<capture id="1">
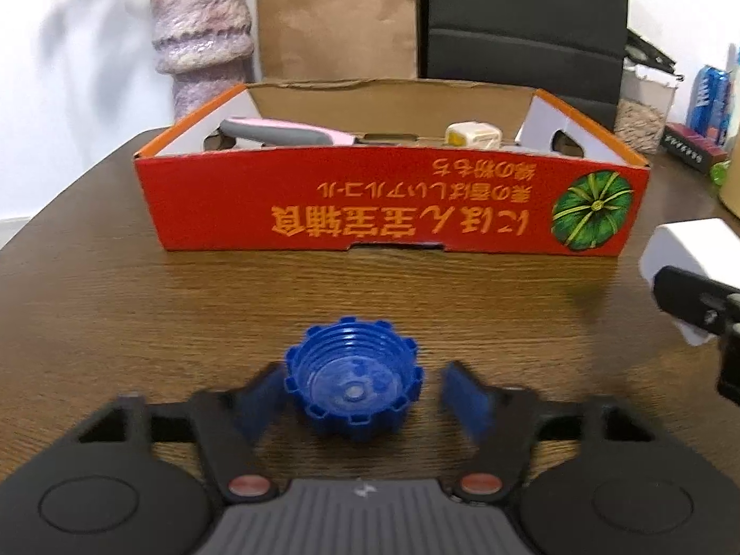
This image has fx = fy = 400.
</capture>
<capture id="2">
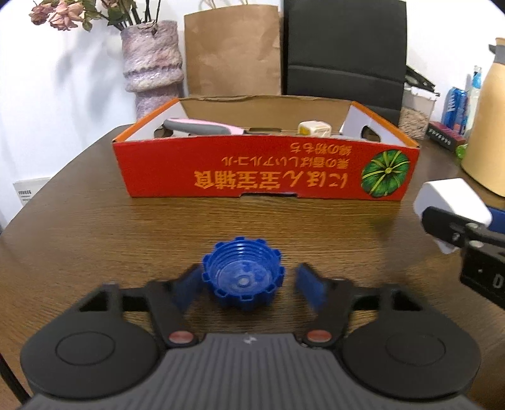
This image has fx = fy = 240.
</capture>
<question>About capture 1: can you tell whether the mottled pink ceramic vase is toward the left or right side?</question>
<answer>left</answer>
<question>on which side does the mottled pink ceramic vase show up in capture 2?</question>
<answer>left</answer>
